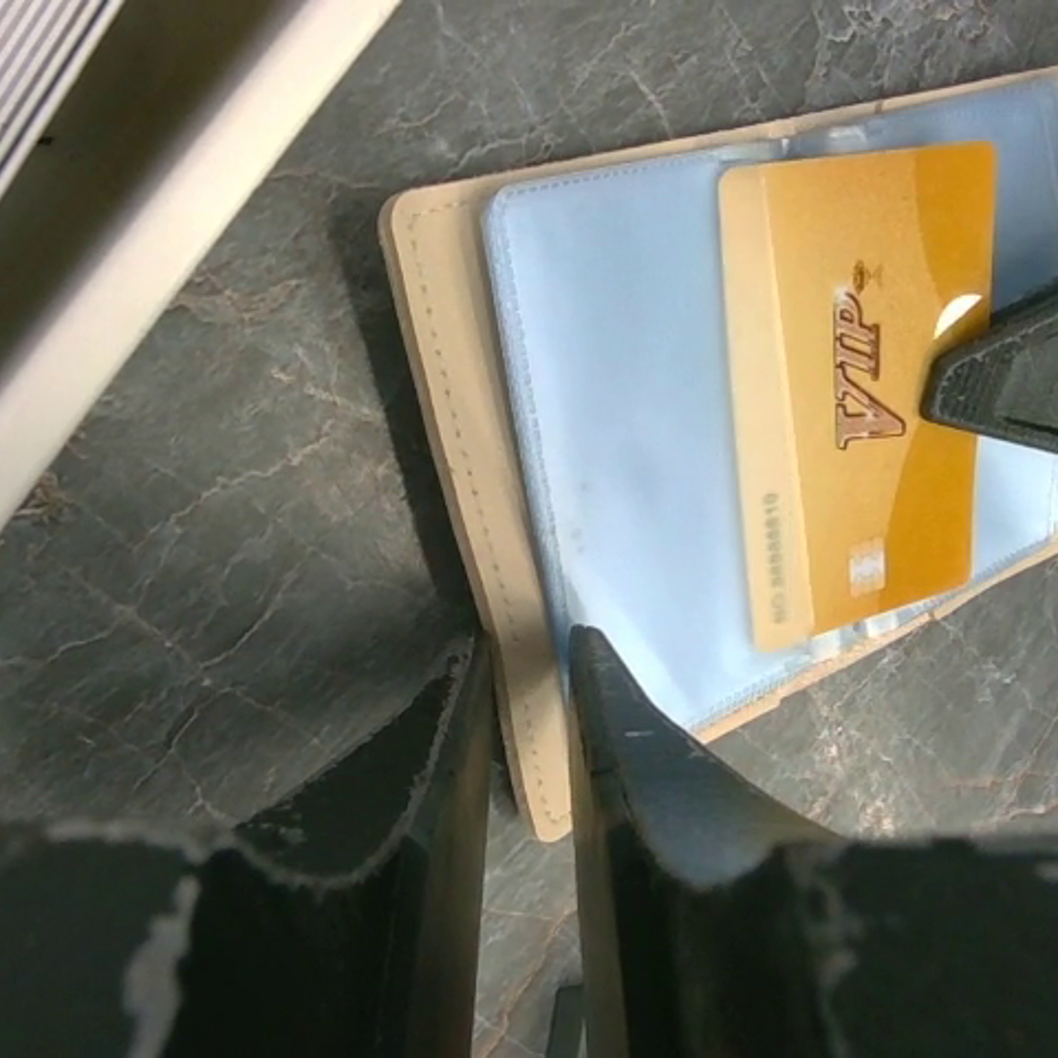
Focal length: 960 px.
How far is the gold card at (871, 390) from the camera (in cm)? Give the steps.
Physical span: about 8.3 cm
Opposite edges: (855, 158), (887, 609)
Apparent span = sqrt((887 - 855)^2 + (609 - 158)^2) = 452 px
Distance = focal length * physical span / apparent span = 960 * 8.3 / 452 = 17.6 cm
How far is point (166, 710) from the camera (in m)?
0.131
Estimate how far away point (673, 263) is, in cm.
14.8
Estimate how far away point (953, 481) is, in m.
0.186
